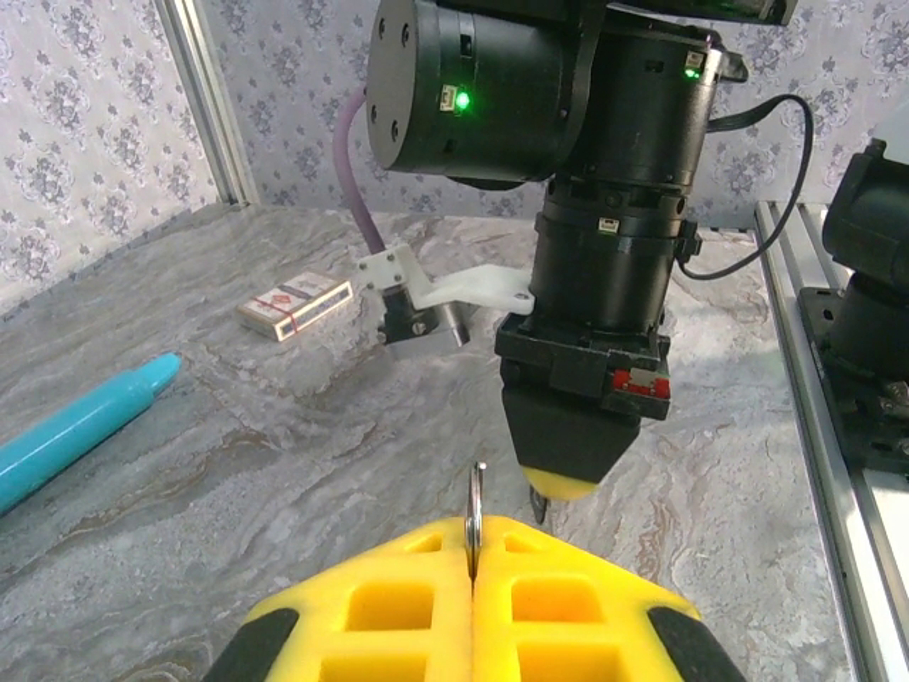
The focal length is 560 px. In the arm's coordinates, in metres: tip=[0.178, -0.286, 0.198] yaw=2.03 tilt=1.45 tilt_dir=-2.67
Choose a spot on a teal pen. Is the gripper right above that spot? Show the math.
Teal pen: pixel (33, 458)
Spot straight below the gripper: below the picture
Offset right in the picture ≈ -0.286 m
Offset up in the picture ≈ 0.188 m
Picture right, in the arm's axes = (cos(yaw), sin(yaw)) = (cos(2.03), sin(2.03)) = (-0.443, 0.896)
Picture up, in the arm's axes = (-sin(yaw), cos(yaw)) = (-0.896, -0.443)
Move = offset right × picture right + offset up × picture up = -0.286 × (-0.443, 0.896) + 0.188 × (-0.896, -0.443) = (-0.042, -0.340) m
New position = tip + move = (0.178, -0.286) + (-0.042, -0.340) = (0.136, -0.626) m
Distance to move = √((-0.042)² + (-0.340)²) = 0.343 m
Lined up (within 0.02 m)? 0.343 ≥ 0.02, so no
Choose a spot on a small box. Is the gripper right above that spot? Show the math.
Small box: pixel (279, 313)
Spot straight below the gripper: below the picture
Offset right in the picture ≈ -0.178 m
Offset up in the picture ≈ 0.358 m
Picture right, in the arm's axes = (cos(yaw), sin(yaw)) = (cos(2.03), sin(2.03)) = (-0.443, 0.896)
Picture up, in the arm's axes = (-sin(yaw), cos(yaw)) = (-0.896, -0.443)
Move = offset right × picture right + offset up × picture up = -0.178 × (-0.443, 0.896) + 0.358 × (-0.896, -0.443) = (-0.242, -0.318) m
New position = tip + move = (0.178, -0.286) + (-0.242, -0.318) = (-0.064, -0.604) m
Distance to move = √((-0.242)² + (-0.318)²) = 0.400 m
Lined up (within 0.02 m)? 0.400 ≥ 0.02, so no
